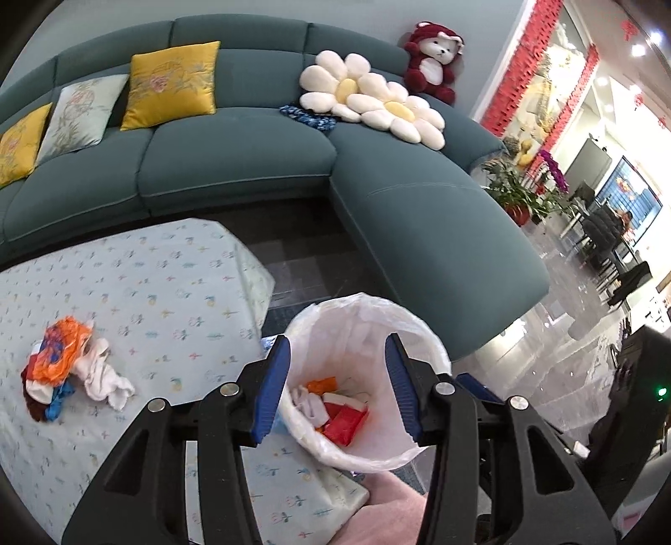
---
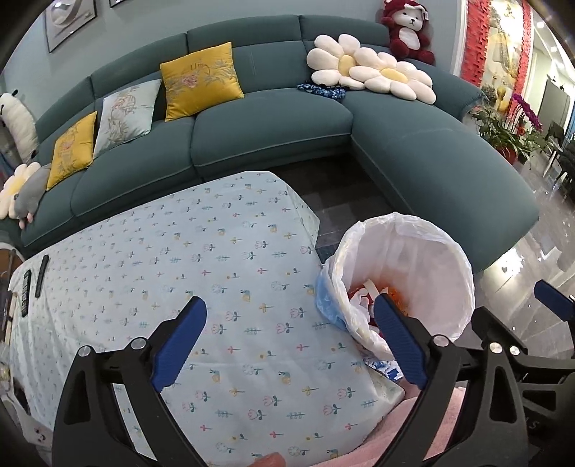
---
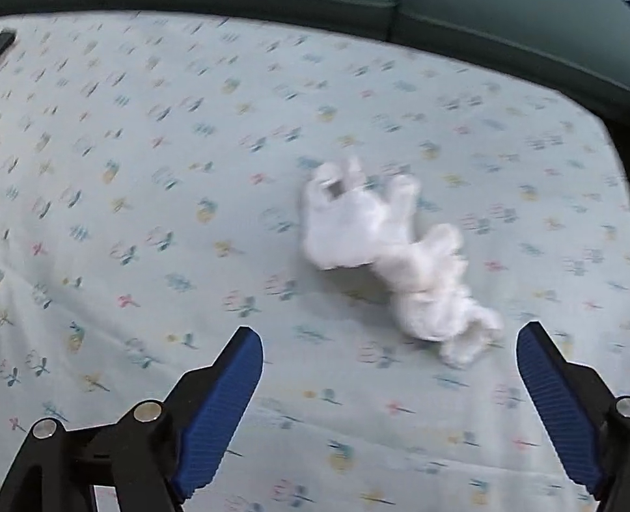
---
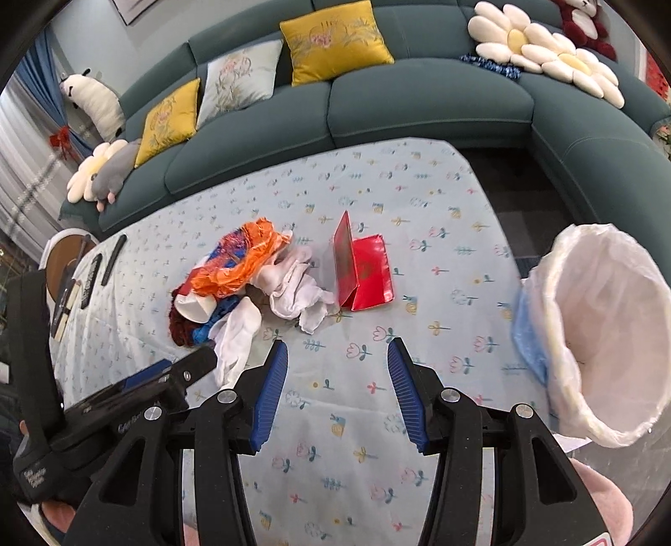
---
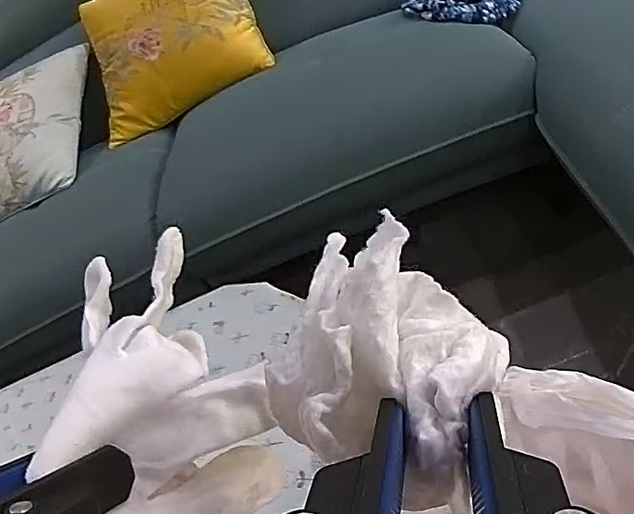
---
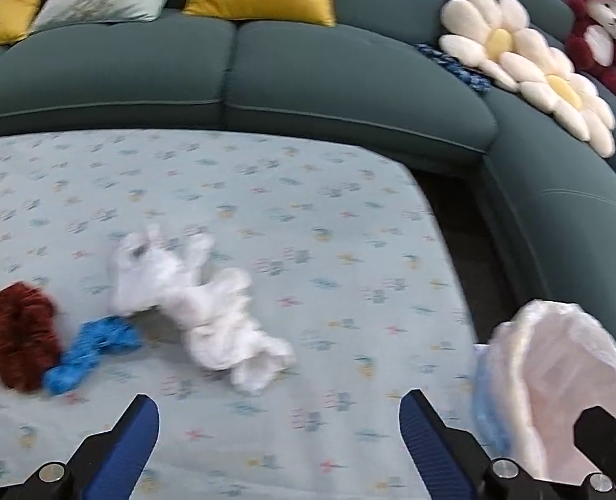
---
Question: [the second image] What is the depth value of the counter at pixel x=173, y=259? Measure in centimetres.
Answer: About 37.2cm.

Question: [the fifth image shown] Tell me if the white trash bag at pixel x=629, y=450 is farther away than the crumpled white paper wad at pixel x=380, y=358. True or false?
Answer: True.

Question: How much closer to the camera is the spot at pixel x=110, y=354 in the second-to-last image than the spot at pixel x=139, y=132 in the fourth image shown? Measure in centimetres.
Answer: 88.6cm.

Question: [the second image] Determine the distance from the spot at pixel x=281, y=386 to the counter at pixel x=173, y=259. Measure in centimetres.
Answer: About 28.8cm.

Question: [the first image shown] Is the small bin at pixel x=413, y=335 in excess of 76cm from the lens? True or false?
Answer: False.

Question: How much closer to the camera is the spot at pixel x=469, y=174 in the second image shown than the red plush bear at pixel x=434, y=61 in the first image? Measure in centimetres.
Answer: 65.5cm.

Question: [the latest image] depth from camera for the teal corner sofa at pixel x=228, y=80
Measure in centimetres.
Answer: About 73.2cm.

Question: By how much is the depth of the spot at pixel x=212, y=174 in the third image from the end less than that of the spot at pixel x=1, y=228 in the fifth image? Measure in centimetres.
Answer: 41.2cm.

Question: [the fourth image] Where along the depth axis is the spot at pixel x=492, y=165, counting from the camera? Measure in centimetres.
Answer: About 87.3cm.

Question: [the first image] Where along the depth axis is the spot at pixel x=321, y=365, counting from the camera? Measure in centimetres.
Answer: About 48.5cm.

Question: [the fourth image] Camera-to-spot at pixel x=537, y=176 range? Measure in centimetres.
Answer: About 78.6cm.

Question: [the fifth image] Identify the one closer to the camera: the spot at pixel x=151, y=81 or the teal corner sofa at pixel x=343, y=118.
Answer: The teal corner sofa at pixel x=343, y=118.

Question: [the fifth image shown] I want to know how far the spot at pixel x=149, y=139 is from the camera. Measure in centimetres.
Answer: About 122.4cm.

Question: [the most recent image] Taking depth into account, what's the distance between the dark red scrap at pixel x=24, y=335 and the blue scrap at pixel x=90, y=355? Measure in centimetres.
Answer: About 6.0cm.

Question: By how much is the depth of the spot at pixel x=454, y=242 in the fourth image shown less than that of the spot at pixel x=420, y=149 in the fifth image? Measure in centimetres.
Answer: 63.4cm.

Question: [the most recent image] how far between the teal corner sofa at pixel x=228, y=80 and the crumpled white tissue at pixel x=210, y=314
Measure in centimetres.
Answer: About 64.5cm.

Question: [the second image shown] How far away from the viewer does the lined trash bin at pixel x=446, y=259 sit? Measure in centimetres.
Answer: About 33.5cm.

